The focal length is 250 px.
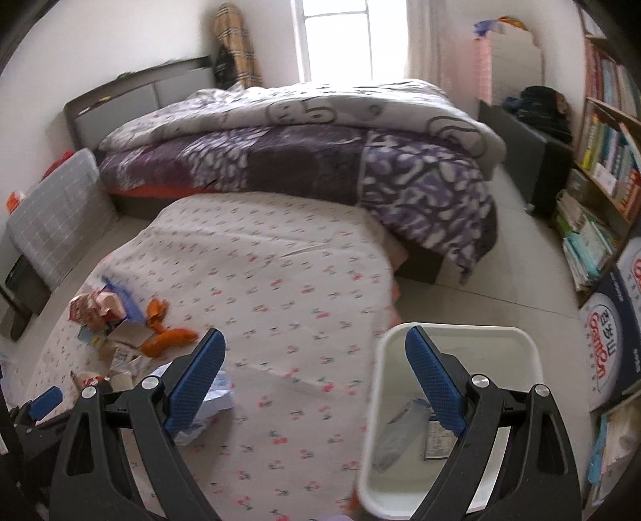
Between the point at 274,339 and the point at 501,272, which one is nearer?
the point at 274,339

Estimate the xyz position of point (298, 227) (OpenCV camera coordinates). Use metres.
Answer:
(-0.028, -0.064, 0.410)

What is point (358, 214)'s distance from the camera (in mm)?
439

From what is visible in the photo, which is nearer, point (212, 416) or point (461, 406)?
point (461, 406)

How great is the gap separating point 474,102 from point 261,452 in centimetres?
261.6

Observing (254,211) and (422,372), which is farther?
(254,211)

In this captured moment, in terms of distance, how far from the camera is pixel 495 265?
65.5cm

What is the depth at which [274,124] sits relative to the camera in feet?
1.99

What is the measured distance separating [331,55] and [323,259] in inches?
101.64

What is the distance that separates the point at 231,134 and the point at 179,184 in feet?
0.76

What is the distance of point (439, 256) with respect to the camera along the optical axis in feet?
1.83

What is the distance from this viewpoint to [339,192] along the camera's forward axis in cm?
48.4

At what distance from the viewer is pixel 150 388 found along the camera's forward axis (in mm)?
62

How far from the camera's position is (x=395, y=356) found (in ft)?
0.98

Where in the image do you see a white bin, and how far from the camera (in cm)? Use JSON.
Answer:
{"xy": [456, 340], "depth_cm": 26.6}

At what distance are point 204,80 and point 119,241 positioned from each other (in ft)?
5.73

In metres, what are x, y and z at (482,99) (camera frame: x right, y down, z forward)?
(1.361, -1.359, 1.321)

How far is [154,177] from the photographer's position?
72.1 cm

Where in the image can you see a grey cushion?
(52, 228)

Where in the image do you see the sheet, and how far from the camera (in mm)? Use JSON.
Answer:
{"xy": [280, 260], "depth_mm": 359}
